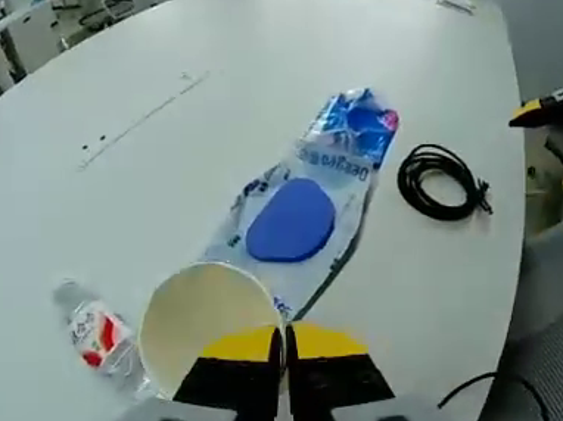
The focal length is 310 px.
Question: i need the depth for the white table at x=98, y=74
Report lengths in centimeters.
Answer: 57.0 cm

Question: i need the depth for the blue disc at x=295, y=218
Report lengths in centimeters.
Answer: 31.9 cm

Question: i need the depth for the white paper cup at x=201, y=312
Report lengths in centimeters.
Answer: 13.3 cm

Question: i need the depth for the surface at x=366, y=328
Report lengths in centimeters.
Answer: 26.2 cm

